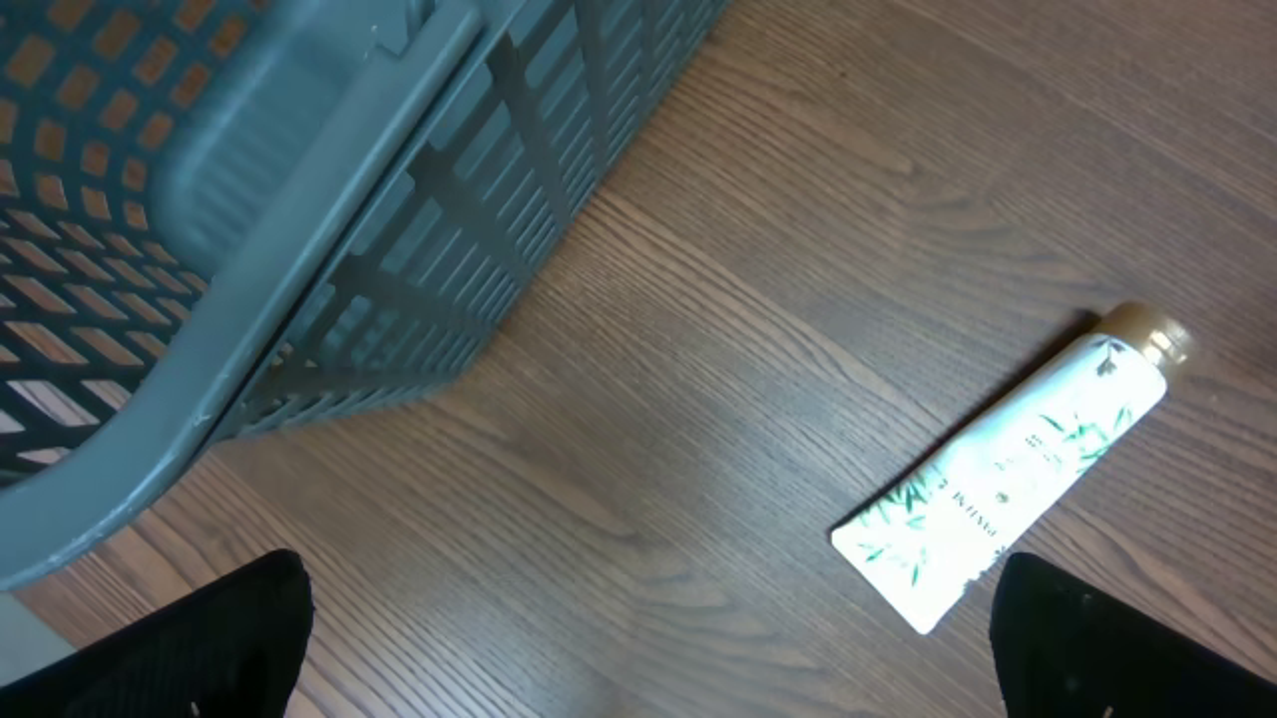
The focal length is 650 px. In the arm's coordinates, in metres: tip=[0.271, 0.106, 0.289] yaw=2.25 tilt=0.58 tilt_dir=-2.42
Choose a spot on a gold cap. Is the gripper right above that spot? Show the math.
Gold cap: pixel (1138, 322)
Where the gripper would land: (653, 475)
Error right in the image ≈ 0.262 m
Error up in the image ≈ 0.086 m
Image right, in the arm's axes = (cos(yaw), sin(yaw)) = (cos(2.25), sin(2.25)) = (-0.628, 0.778)
Image up, in the arm's axes = (-sin(yaw), cos(yaw)) = (-0.778, -0.628)
Move = error right · image right + error up · image up = 0.262 · (-0.628, 0.778) + 0.086 · (-0.778, -0.628) = (-0.231, 0.150) m
Goal = tip + move = (0.271, 0.106) + (-0.231, 0.150) = (0.040, 0.256) m
Length of the move = √((-0.231)² + 0.150²) = 0.275 m
Lined up (within 0.02 m)? 0.275 ≥ 0.02, so no
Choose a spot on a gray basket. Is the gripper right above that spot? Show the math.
Gray basket: pixel (282, 232)
Where the gripper would land: (653, 475)
Error right in the image ≈ -0.078 m
Error up in the image ≈ 0.066 m
Image right, in the arm's axes = (cos(yaw), sin(yaw)) = (cos(2.25), sin(2.25)) = (-0.628, 0.778)
Image up, in the arm's axes = (-sin(yaw), cos(yaw)) = (-0.778, -0.628)
Move = error right · image right + error up · image up = -0.078 · (-0.628, 0.778) + 0.066 · (-0.778, -0.628) = (-0.002, -0.102) m
Goal = tip + move = (0.271, 0.106) + (-0.002, -0.102) = (0.269, 0.004) m
Length of the move = √((-0.002)² + (-0.102)²) = 0.102 m
Lined up (within 0.02 m)? 0.102 ≥ 0.02, so no
